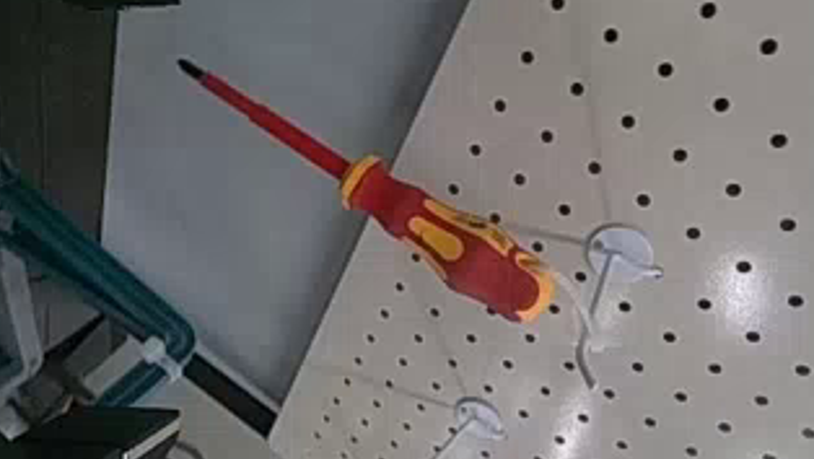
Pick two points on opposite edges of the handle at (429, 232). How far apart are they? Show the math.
Real span ≈ 9.9 cm
Opposite edges: (344, 182), (550, 302)
Span in the image = √((550 - 344)² + (302 - 182)²) = 238 px
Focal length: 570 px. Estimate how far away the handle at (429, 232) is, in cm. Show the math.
Distance = focal length × real span / span in the image = 570 × 9.9 / 238 = 23.7 cm
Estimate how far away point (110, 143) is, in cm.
49.2
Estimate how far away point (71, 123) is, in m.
0.452
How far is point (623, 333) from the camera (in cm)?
31.8
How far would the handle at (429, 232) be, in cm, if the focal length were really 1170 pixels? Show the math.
Distance = focal length × real span / span in the image = 1170 × 9.9 / 238 = 48.7 cm
